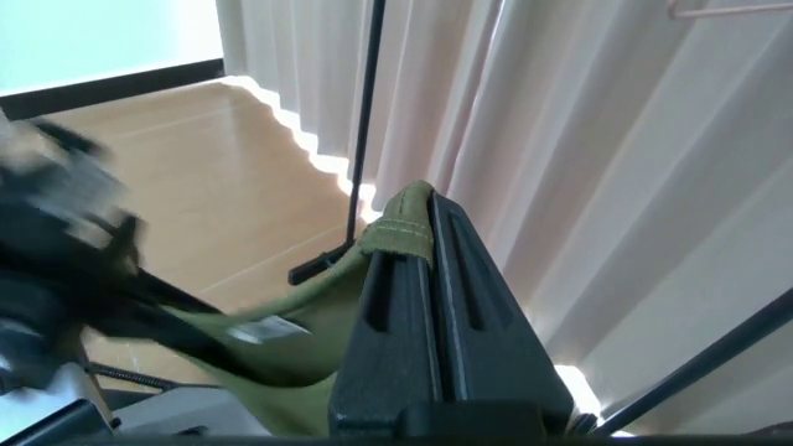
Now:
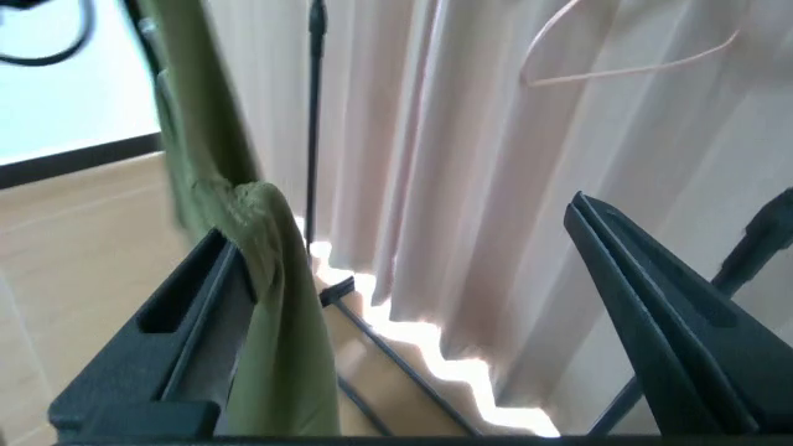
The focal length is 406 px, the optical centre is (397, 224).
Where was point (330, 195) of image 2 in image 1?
[379, 135]
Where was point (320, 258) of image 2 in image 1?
[364, 199]
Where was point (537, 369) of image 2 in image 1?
[583, 328]
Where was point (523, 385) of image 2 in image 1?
[565, 342]
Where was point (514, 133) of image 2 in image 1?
[597, 76]
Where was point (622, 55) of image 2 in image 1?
out of view
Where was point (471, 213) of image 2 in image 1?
[533, 163]
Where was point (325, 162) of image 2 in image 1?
[377, 101]
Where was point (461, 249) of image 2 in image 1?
[517, 200]
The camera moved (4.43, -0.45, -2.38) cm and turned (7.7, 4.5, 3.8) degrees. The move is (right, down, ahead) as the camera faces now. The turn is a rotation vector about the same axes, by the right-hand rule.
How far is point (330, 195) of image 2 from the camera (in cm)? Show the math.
Same point in image 1: (379, 135)
Lens distortion: small
With the camera's turn undone = (379, 135) rotated by (-7.7, -4.5, -3.8) degrees = (344, 193)
Parallax in x = 344 - 330 = 14 px
Pixels from centre = 344 - 397 = -53 px
Depth = (focal length · move right - pixels from centre · move ahead) / parallax = (406 · 4.43 - (-53) · (-2.38)) / 14 = (1798.58 - 126.14) / 14 = 1672.44 / 14 = 119.5 cm
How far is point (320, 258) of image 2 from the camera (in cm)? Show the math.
Same point in image 1: (364, 199)
Lens distortion: small
With the camera's turn undone = (364, 199) rotated by (-7.7, -4.5, -3.8) degrees = (332, 257)
Parallax in x = 332 - 320 = 12 px
Pixels from centre = 332 - 397 = -65 px
Depth = (focal length · move right - pixels from centre · move ahead) / parallax = (406 · 4.43 - (-65) · (-2.38)) / 12 = (1798.58 - 154.7) / 12 = 1643.88 / 12 = 137.0 cm
